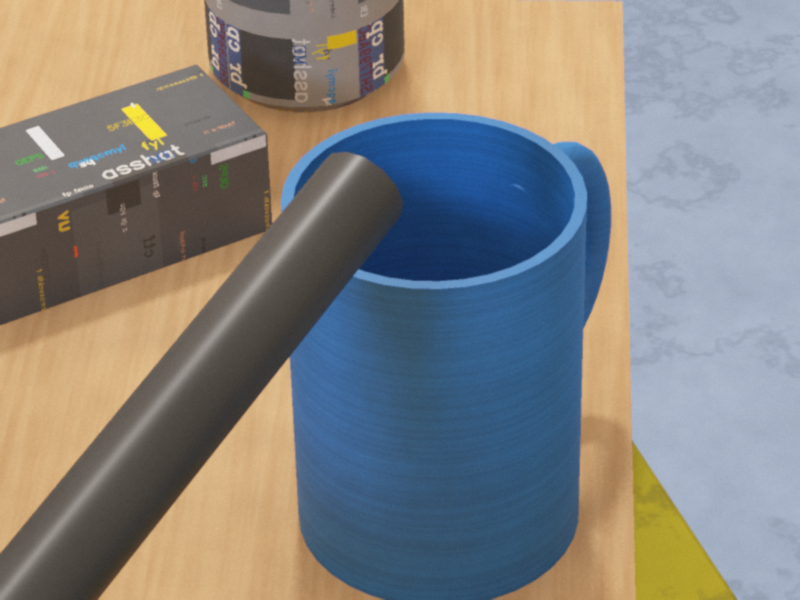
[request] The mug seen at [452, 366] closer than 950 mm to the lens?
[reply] Yes.
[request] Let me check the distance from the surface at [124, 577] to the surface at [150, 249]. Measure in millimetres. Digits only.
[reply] 135
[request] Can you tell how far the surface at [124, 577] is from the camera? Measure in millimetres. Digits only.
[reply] 740
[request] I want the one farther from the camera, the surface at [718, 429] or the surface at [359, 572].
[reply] surface at [718, 429]
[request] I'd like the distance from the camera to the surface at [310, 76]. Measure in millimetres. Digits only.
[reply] 900
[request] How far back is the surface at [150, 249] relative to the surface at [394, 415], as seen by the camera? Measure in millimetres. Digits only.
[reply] 150
